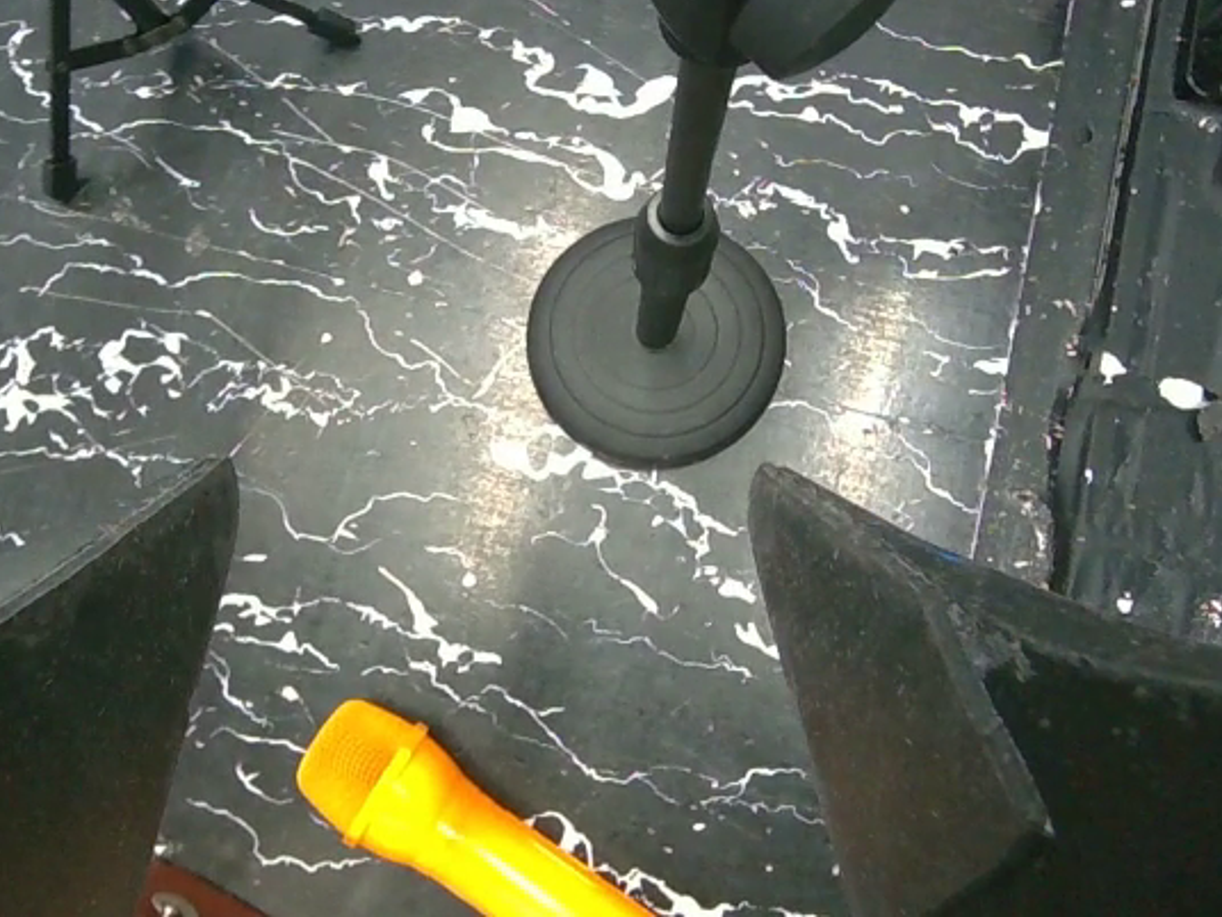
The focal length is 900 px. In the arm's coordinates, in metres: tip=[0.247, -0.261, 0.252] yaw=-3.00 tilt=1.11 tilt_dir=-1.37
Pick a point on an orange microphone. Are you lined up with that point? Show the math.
Orange microphone: pixel (375, 774)
Going straight down, the gripper lands at: (557, 547)
Error right in the picture: about -0.065 m
Error up in the picture: about -0.084 m
Picture right, in the arm's axes = (cos(yaw), sin(yaw)) = (cos(-3.00), sin(-3.00)) = (-0.990, -0.141)
Picture up, in the arm's axes = (-sin(yaw), cos(yaw)) = (0.141, -0.990)
Move = error right * picture right + error up * picture up = -0.065 * (-0.990, -0.141) + (-0.084) * (0.141, -0.990) = (0.053, 0.092) m
Goal = tip + move = (0.247, -0.261) + (0.053, 0.092) = (0.300, -0.169) m
Distance to move = sqrt(0.053^2 + 0.092^2) = 0.106 m
Lined up (within 0.02 m)? 0.106 >= 0.02, so no
